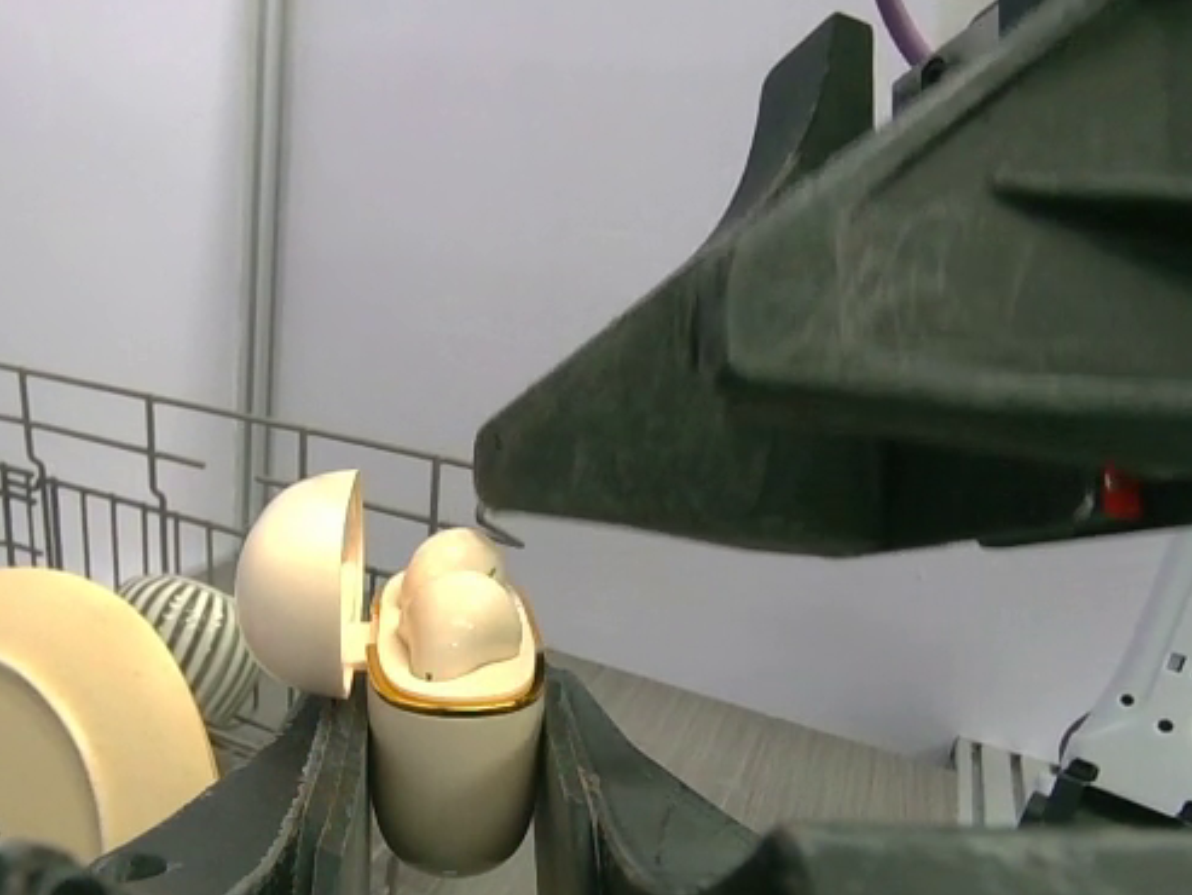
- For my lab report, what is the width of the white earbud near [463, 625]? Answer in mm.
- 15 mm
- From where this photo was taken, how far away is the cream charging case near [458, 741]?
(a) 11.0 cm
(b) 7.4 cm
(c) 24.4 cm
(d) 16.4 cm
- (a)
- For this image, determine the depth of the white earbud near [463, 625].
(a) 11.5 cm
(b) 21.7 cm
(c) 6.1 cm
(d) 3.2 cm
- (a)
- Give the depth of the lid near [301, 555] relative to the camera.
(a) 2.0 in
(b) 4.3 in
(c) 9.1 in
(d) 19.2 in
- (b)
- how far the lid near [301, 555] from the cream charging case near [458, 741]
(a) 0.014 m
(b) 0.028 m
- (b)
